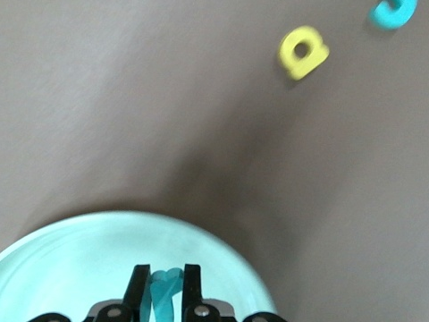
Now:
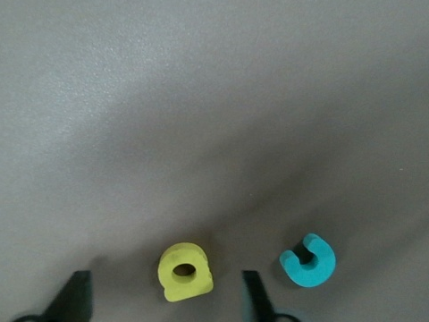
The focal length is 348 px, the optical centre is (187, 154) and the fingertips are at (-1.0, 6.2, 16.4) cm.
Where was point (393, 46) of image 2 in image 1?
out of view
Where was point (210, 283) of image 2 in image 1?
[326, 48]
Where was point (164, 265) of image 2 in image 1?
[284, 48]
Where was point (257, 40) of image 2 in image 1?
out of view
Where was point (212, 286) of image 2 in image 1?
[328, 51]
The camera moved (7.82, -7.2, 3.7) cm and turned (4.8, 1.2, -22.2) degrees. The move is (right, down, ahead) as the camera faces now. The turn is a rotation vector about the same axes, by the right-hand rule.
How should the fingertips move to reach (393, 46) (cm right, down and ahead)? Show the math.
Match in image 1: out of view, so can't triangulate
Estimated depth ≈ 16.2 cm
Right of the camera = (x - centre x) * depth / focal length = (393 - 187) * 16.2 / 348 = 9.6 cm
Down from the camera = (y - centre y) * depth / focal length = (46 - 154) * 16.2 / 348 = -5.0 cm
Offset = (right, down, depth) - fingertips = (9.6, -5.0, 16.2) - (-1.0, 6.2, 16.4) = (10.6, -11.2, -0.2) cm
Would the fingertips close on that exact spot? no
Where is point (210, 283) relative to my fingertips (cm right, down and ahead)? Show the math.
Match in image 1: (326, 48)
Lens distortion: small
Corrected for the turn = (326, 48) rotated by (-4.8, -1.2, 22.2) degrees = (339, 136)
Parallax in y = 136 - 283 = -147 px
Pixels from centre = 136 - 154 = -18 px
Depth = (focal length * move down - pixels from centre * move ahead) / parallax = (348 * (-7.2) - (-18) * 3.7) / (-147) = (-2505.6 - (-66.6)) / (-147) = -2439 / (-147) = 16.6 cm
Right of the camera = (x - centre x) * depth / focal length = (210 - 187) * 16.6 / 348 = 1.1 cm
Down from the camera = (y - centre y) * depth / focal length = (283 - 154) * 16.6 / 348 = 6.2 cm
Offset = (right, down, depth) - fingertips = (1.1, 6.2, 16.6) - (-1.0, 6.2, 16.4) = (2.1, 0.0, 0.2) cm
Would the fingertips close on that exact spot? maybe
